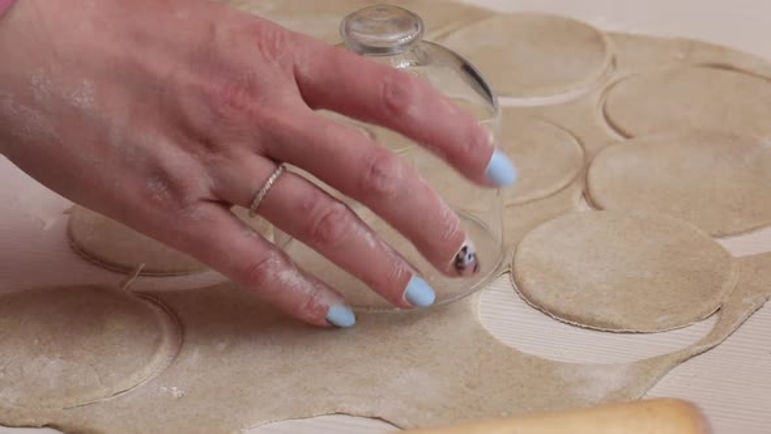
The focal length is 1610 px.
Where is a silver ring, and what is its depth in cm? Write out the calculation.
Pixel: (265, 190)
Edges: (250, 216), (282, 164)
Span in pixels = √((282 - 250)² + (216 - 164)²) = 61 px
True span ≈ 2.1 cm
Depth = focal length · true span / span in pixels = 1610 · 2.1 / 61 = 55.4 cm
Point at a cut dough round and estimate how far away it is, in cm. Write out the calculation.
Pixel: (622, 271)
Edges: (512, 266), (735, 279)
Span in pixels = √((735 - 512)² + (279 - 266)²) = 223 px
True span ≈ 8.1 cm
Depth = focal length · true span / span in pixels = 1610 · 8.1 / 223 = 58.5 cm
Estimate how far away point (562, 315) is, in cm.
57.6
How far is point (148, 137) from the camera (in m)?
0.54
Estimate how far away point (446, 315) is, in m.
0.58
